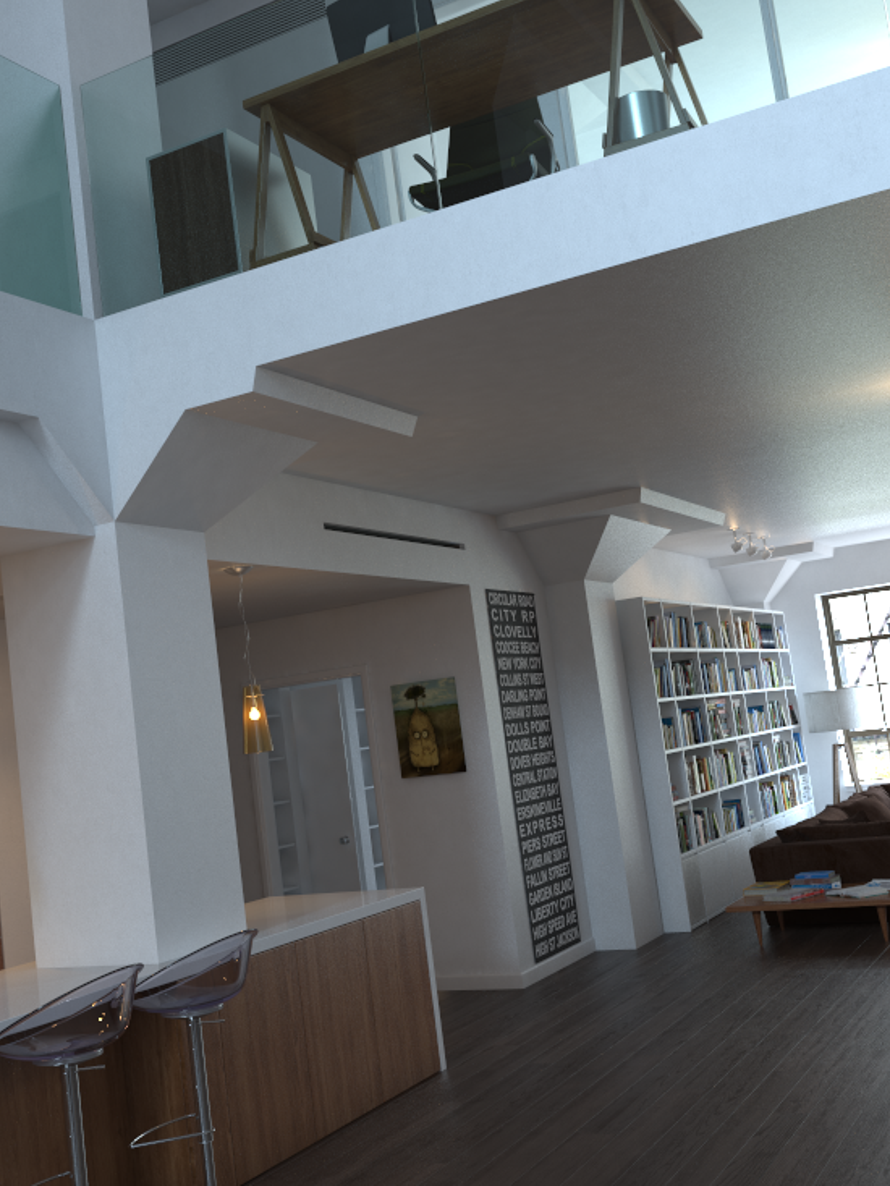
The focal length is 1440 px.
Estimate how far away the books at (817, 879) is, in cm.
969.0
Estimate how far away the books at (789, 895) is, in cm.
936.7
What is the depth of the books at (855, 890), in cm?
916.3
